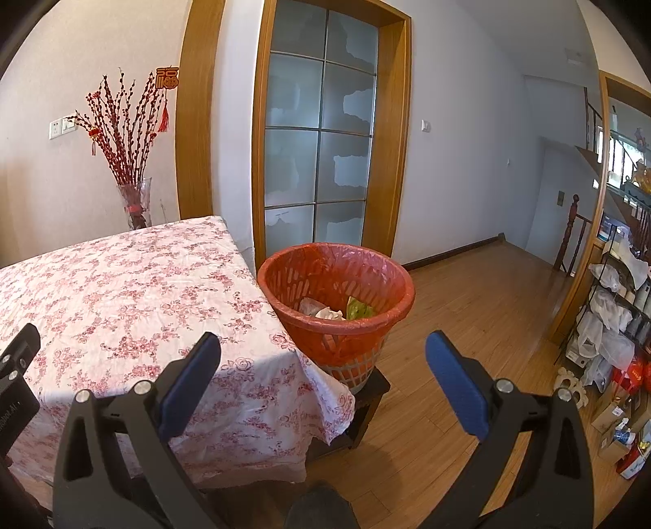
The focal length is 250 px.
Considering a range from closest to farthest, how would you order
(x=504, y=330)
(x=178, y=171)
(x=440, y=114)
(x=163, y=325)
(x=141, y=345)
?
(x=141, y=345) < (x=163, y=325) < (x=178, y=171) < (x=504, y=330) < (x=440, y=114)

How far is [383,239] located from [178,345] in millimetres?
1734

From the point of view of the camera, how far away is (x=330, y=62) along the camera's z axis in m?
1.254

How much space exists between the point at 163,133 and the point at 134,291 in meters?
0.845

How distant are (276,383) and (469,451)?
1011 mm

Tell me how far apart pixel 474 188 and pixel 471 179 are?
154 millimetres

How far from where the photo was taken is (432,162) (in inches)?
68.18

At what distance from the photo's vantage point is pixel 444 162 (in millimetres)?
1806

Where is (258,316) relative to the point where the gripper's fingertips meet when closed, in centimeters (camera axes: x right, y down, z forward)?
(-8.8, 3.1, 18.9)

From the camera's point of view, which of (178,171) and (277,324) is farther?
(178,171)

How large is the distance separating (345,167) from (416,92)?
2.593ft

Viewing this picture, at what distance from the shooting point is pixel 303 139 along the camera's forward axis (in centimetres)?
146.1

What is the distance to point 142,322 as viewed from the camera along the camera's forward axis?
0.271 meters

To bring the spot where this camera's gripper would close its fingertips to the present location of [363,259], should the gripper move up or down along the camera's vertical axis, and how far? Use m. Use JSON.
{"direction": "up", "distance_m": 0.050}

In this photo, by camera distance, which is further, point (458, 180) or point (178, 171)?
point (458, 180)

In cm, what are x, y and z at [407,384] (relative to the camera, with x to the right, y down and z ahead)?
(40.3, 57.3, 106.2)

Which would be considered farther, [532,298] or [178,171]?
[532,298]

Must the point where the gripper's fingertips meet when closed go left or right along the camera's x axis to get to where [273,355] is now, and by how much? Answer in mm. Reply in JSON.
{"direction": "left", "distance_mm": 57}

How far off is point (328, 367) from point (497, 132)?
3.192m

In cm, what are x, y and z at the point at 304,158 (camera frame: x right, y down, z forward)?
(-12.8, -69.9, 152.0)

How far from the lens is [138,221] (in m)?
0.665

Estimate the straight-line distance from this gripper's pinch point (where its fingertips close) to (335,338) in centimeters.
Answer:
22.4

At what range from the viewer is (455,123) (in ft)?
5.553

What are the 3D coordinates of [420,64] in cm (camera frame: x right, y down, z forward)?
(70.2, -146.2, 126.9)

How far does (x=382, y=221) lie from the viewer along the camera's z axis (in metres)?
1.809

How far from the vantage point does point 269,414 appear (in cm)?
28.8

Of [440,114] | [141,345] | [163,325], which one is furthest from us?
[440,114]
